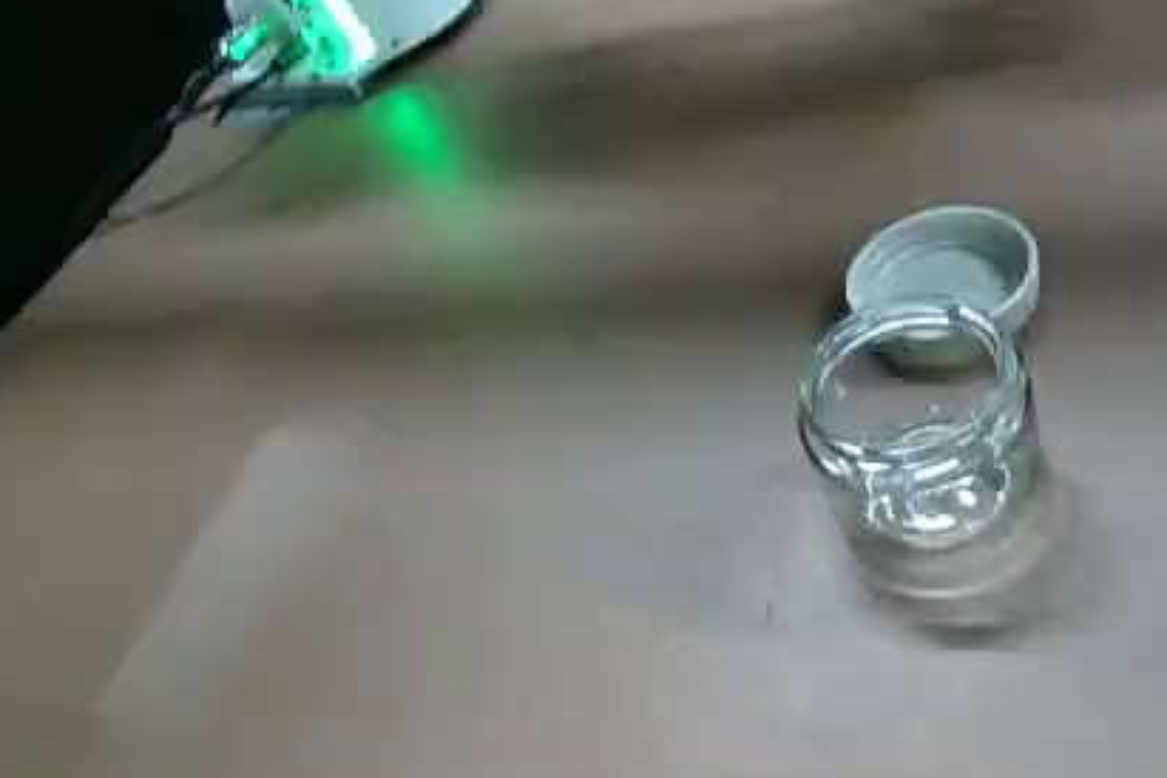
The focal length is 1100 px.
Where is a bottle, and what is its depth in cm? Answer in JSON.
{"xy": [921, 450], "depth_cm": 39.3}
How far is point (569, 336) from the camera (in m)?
0.57
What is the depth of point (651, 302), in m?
0.57
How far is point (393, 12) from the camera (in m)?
0.83
